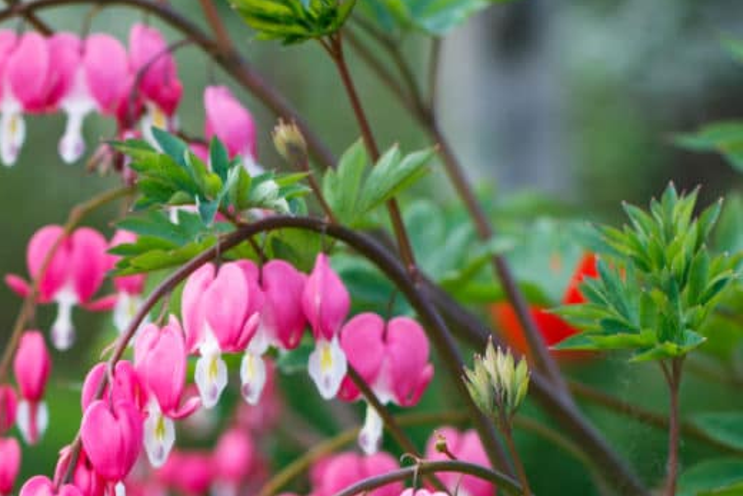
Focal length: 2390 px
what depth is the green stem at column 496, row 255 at 89.8 cm
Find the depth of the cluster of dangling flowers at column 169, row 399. 69.6 cm
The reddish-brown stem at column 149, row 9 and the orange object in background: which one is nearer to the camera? the reddish-brown stem
